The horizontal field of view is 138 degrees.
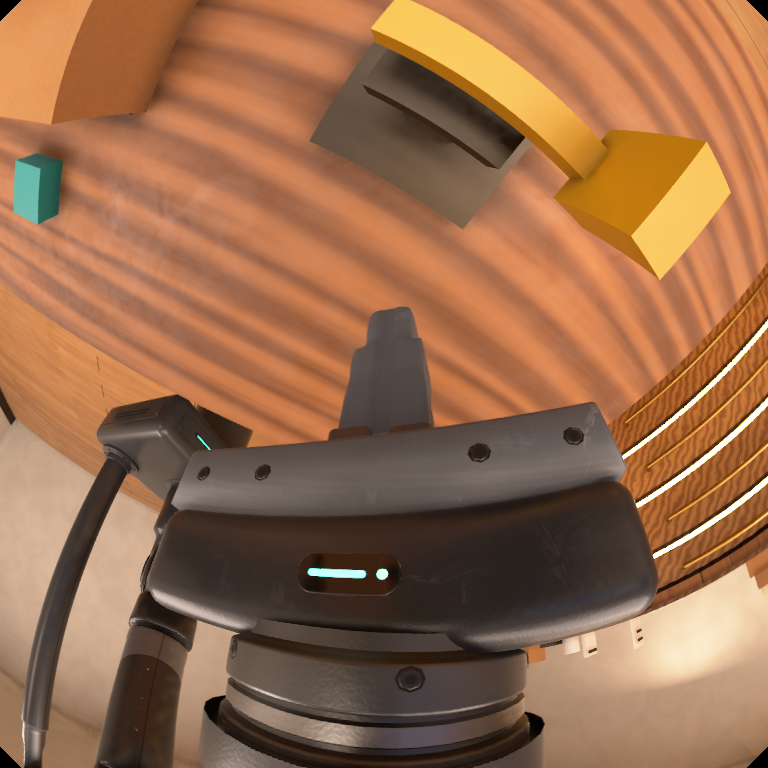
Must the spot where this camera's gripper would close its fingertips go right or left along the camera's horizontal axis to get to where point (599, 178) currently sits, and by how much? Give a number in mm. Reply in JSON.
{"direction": "right", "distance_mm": 64}

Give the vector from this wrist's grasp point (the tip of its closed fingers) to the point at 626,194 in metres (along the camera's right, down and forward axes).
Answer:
(0.062, -0.024, -0.093)

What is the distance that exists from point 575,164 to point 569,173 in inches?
0.42

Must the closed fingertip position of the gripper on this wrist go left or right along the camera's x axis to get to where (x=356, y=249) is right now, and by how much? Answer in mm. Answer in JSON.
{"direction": "left", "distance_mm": 28}

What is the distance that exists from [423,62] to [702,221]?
97mm

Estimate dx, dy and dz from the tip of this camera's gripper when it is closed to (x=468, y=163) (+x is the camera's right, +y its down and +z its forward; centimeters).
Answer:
(5.4, -12.5, 2.7)

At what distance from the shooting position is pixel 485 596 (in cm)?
4.0

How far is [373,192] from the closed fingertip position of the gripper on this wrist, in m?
0.141

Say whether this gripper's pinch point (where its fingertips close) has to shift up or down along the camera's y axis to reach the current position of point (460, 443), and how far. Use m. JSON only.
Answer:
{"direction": "down", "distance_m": 0.040}

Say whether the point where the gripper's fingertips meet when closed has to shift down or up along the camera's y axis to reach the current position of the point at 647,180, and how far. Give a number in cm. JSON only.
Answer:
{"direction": "up", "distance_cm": 2.7}

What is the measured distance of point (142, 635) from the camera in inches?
9.83

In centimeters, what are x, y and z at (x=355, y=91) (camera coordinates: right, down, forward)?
(-1.9, -19.4, 14.8)

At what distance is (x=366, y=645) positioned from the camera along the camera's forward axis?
0.035m

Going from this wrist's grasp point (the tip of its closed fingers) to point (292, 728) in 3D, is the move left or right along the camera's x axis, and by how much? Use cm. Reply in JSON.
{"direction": "left", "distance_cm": 1.8}

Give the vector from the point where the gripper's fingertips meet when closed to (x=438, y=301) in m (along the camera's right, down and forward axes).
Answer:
(0.045, -0.048, 0.130)

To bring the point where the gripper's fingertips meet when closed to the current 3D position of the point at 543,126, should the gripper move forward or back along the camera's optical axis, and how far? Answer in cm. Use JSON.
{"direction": "back", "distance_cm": 8.3}

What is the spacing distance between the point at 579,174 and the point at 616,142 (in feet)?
0.069

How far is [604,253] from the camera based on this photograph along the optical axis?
23.0cm

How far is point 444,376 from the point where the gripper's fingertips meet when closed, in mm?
200

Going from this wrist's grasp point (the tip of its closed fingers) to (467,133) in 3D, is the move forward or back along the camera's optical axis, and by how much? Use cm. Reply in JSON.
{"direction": "back", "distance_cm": 5.0}
